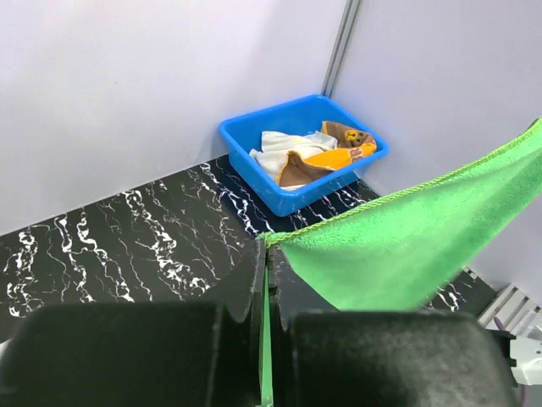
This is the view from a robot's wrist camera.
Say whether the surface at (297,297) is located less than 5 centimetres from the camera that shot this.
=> no
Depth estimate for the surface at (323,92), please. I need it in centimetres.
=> roughly 105.4 centimetres
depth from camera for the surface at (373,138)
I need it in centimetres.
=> roughly 93.5 centimetres
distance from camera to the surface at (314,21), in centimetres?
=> roughly 83.8 centimetres
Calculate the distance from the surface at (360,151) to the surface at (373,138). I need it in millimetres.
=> roughly 71 millimetres
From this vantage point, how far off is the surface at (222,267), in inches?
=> roughly 29.0 inches
